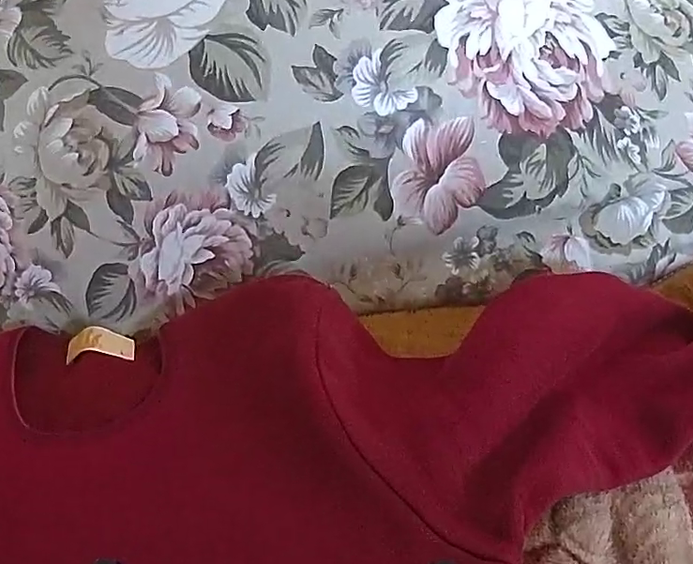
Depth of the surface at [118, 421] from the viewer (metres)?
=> 0.272 m
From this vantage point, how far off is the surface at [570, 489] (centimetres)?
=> 20.0 cm
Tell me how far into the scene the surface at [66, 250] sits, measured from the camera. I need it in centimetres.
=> 33.6 cm
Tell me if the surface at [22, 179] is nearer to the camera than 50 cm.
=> Yes
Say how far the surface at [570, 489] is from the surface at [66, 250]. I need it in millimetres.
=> 312 mm
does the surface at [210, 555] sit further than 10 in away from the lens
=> No
